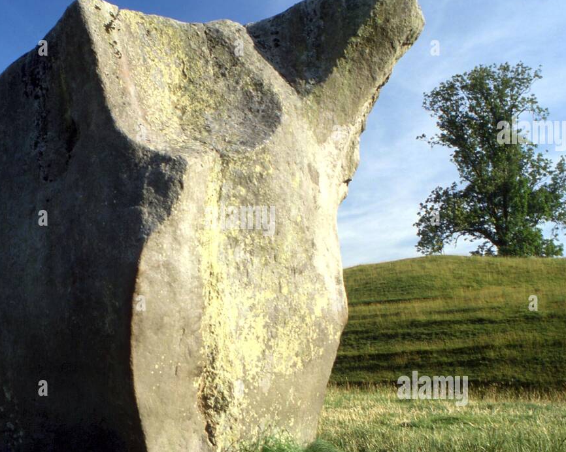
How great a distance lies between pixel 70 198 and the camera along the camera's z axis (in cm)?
541

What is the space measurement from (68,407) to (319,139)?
12.7 feet

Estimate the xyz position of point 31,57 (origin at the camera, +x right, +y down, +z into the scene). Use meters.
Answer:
(-2.59, -1.74, 6.39)

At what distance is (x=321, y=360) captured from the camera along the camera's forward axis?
21.4 feet

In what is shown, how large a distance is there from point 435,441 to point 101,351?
16.5 ft

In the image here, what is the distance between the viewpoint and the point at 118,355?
4757 mm

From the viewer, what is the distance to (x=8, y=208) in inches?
238

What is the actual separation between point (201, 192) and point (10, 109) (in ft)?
8.61

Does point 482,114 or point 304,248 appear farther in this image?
point 482,114

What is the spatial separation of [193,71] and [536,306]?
25.4 metres

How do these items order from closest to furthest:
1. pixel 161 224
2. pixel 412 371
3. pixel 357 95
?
pixel 161 224 → pixel 357 95 → pixel 412 371

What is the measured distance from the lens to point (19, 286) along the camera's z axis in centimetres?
567

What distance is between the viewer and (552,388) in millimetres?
20553

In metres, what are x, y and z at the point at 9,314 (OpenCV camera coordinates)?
(-2.58, 0.83, 5.76)

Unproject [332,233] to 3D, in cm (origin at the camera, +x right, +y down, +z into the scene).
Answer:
(56, 8, 721)

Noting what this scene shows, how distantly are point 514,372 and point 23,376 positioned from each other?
2014 centimetres

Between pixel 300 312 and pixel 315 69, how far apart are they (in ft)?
9.41

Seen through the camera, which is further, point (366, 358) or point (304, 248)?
point (366, 358)

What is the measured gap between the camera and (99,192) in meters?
5.19

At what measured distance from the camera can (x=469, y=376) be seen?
22700mm

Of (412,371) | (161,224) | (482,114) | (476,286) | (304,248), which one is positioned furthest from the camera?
(482,114)

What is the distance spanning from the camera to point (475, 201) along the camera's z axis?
43.1 meters

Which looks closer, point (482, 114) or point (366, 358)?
point (366, 358)
